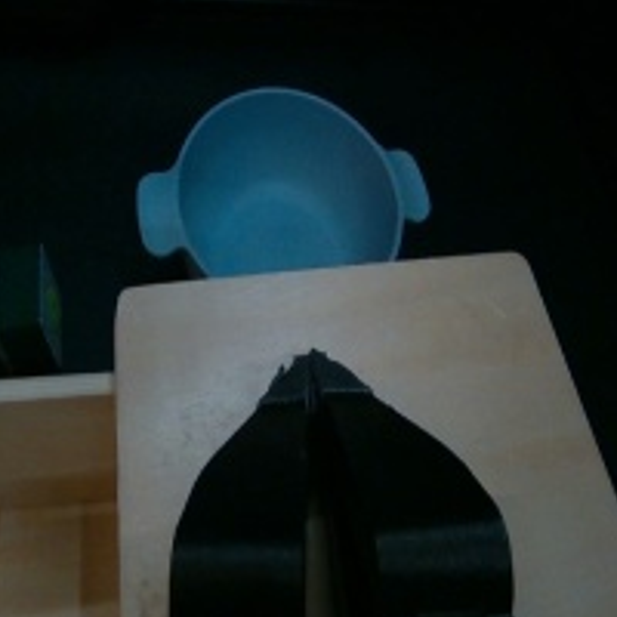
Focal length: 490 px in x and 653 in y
Euclidean the spot at pixel (106,211)–the spot at pixel (266,306) (cm) ... 18.4
Euclidean the spot at pixel (137,143)–the spot at pixel (544,461) (cm) ... 27.3
Euclidean the spot at pixel (109,294)–the spot at pixel (72,149) (cm) ... 8.8
